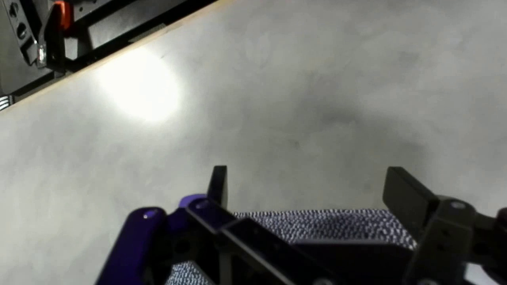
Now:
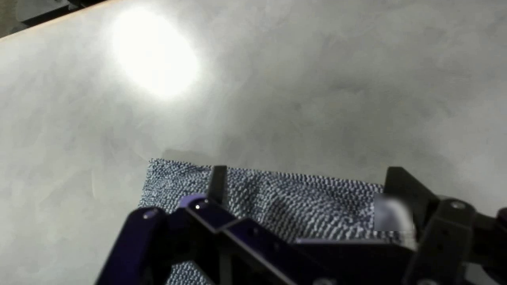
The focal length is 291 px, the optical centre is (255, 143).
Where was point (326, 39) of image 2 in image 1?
[310, 76]
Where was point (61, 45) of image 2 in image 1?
[54, 114]
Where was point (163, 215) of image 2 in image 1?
on the gripper
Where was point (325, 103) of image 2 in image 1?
[320, 137]
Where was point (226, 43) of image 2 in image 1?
[215, 91]
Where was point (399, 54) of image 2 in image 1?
[380, 81]
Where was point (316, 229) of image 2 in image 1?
hidden
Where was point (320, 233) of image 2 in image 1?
hidden
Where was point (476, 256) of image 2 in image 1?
on the gripper
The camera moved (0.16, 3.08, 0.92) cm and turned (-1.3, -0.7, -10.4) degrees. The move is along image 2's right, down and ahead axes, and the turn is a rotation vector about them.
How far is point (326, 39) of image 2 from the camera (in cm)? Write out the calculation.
Same point in image 1: (310, 76)
Lens distortion: small
With the camera's turn undone = (310, 76) rotated by (1.3, 0.7, 10.4) degrees = (326, 80)
Parallax in y = 80 - 39 = 41 px
Pixels from centre = 80 - 143 = -63 px
Depth = (focal length * move down - pixels from centre * move ahead) / parallax = (291 * 3.08 - (-63) * 0.92) / 41 = (896.28 - (-57.96)) / 41 = 954.24 / 41 = 23.3 cm
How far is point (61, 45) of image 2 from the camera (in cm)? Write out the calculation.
Same point in image 1: (54, 114)
Lens distortion: small
With the camera's turn undone = (54, 114) rotated by (1.3, 0.7, 10.4) degrees = (67, 72)
Parallax in y = 72 - 45 = 27 px
Pixels from centre = 72 - 143 = -71 px
Depth = (focal length * move down - pixels from centre * move ahead) / parallax = (291 * 3.08 - (-71) * 0.92) / 27 = (896.28 - (-65.32)) / 27 = 961.6 / 27 = 35.6 cm
